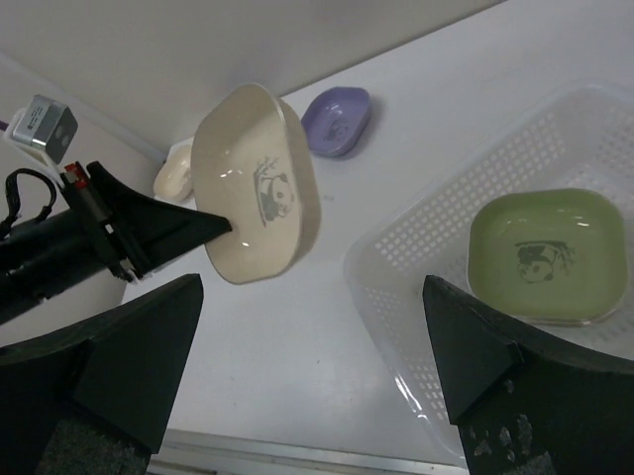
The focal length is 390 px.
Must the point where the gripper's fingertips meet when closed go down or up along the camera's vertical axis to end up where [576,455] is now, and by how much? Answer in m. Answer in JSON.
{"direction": "down", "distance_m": 0.017}

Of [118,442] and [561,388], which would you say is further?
[118,442]

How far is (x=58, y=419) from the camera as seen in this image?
0.234 feet

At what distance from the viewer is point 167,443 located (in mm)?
646

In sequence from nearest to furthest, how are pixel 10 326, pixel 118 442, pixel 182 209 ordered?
pixel 118 442 → pixel 182 209 → pixel 10 326

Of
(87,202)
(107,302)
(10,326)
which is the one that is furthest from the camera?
(107,302)

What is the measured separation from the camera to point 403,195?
1.953ft

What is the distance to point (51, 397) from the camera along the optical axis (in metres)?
0.07

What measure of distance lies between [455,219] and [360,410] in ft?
0.88

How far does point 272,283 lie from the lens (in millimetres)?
662

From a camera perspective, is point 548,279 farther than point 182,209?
Yes

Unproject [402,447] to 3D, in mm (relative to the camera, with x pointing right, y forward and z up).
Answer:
(90, 449, -248)

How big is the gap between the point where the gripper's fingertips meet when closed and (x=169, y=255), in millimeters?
218

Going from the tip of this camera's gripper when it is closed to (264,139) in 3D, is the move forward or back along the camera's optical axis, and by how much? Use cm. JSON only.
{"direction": "forward", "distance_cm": 18.8}

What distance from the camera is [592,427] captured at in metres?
0.06

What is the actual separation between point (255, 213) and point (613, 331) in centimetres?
37.2

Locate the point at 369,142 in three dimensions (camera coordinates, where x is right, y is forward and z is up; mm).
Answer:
(77, 680, 162)

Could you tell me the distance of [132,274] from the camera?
304 mm

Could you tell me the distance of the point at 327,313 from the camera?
0.58 meters

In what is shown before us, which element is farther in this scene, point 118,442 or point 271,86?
point 271,86

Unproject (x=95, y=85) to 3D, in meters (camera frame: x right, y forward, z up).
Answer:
(-0.540, 0.903, 0.351)

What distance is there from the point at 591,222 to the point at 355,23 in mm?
536

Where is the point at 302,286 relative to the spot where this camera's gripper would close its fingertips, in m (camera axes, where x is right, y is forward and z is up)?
(-0.031, 0.477, -0.064)

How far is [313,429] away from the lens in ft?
1.69

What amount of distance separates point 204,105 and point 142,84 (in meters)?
0.14

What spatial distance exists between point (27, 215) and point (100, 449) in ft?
3.08

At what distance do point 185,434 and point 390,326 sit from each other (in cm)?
42.8
